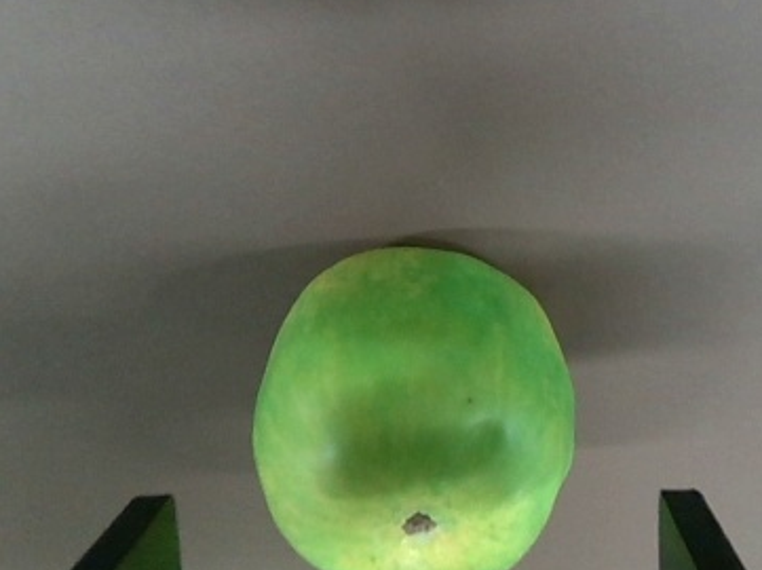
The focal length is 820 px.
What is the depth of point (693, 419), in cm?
25.0
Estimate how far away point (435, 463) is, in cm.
17.6
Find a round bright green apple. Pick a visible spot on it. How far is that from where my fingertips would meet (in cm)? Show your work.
Where the fingertips would meet: pixel (419, 507), depth ≈ 16.4 cm
Round bright green apple: pixel (414, 416), depth ≈ 17.5 cm
Ahead = object depth - fingertip depth = 17.5 - 16.4 = 1.1 cm
Right of the fingertips ≈ -0.2 cm
Down from the fingertips ≈ -1.5 cm
Distance = sqrt(ahead^2 + right^2 + down^2) = sqrt(1.1^2 + (-0.2)^2 + (-1.5)^2) = 1.9 cm
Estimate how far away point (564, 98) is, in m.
0.20
